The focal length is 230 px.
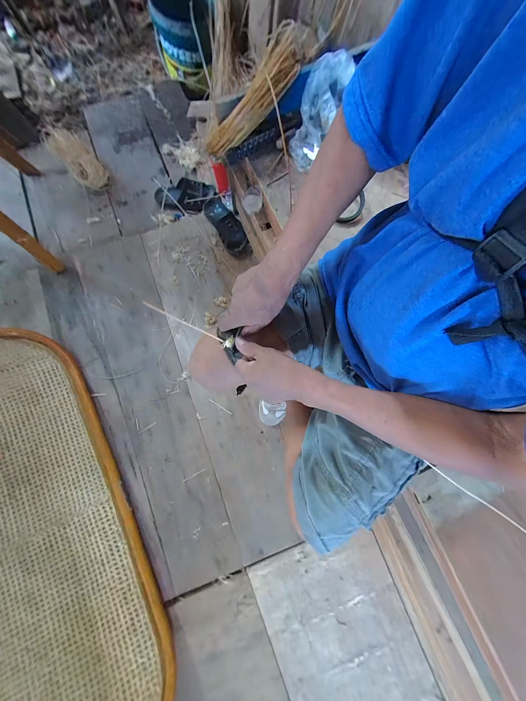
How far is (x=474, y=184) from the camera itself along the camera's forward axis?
0.160 metres

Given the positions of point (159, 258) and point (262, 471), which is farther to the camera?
point (159, 258)

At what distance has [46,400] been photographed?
0.721 m

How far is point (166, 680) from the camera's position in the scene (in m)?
0.597

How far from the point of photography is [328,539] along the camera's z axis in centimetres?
36.3

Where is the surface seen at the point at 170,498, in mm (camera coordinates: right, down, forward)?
(-293, 468, 713)

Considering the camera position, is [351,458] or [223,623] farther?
[223,623]

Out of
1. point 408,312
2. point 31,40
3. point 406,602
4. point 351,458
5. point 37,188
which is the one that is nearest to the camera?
point 408,312

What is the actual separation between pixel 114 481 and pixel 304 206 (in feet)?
2.901

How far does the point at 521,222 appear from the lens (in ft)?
0.497

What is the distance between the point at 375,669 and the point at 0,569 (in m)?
1.068

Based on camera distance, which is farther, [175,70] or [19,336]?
[175,70]

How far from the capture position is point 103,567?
645mm

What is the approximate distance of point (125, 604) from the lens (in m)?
0.635

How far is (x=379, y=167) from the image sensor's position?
26.1cm

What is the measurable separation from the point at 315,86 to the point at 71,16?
1908 millimetres

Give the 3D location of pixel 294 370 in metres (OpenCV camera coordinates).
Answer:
(0.042, 0.027, 0.300)

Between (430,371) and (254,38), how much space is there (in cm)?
149.8

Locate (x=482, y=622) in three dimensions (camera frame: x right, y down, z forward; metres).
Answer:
(0.409, 0.507, 0.421)

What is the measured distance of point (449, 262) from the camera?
20.3 centimetres

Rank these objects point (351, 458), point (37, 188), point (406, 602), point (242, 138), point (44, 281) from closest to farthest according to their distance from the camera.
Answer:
point (351, 458) → point (242, 138) → point (406, 602) → point (44, 281) → point (37, 188)

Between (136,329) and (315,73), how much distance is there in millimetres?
865

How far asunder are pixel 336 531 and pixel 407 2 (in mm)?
580
